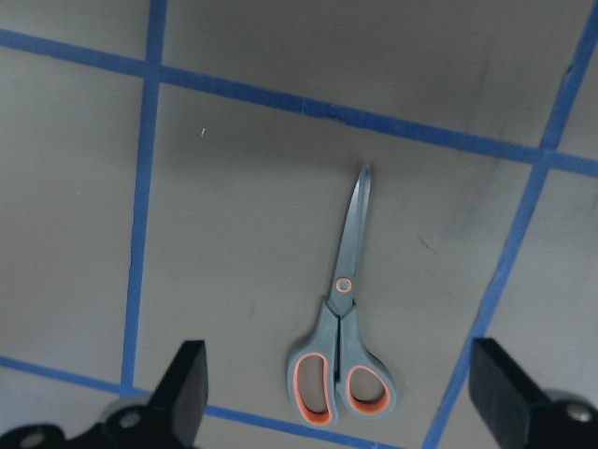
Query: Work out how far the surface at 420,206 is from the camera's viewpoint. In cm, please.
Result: 27.0 cm
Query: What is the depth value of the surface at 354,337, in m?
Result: 0.298 m
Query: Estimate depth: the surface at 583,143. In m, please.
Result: 0.252 m
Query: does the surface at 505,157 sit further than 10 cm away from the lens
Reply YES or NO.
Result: YES
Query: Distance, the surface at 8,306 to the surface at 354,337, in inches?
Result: 10.0 in
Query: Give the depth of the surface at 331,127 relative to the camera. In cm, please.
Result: 26.0 cm
